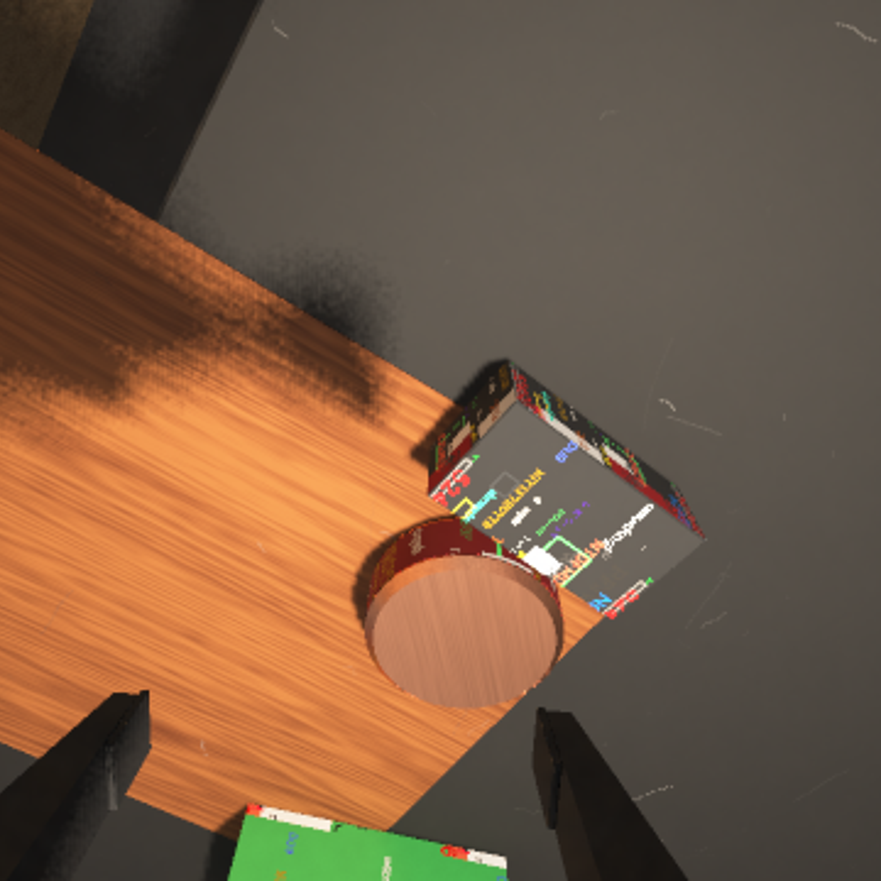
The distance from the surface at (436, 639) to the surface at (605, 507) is 3.7 inches.
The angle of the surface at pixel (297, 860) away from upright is 0°.
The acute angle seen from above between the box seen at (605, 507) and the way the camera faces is 53°.
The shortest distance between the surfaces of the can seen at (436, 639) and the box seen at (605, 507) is 0.3 inches.
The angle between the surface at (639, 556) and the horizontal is 0°.
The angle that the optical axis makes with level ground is 62°.
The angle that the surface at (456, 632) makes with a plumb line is 90°.
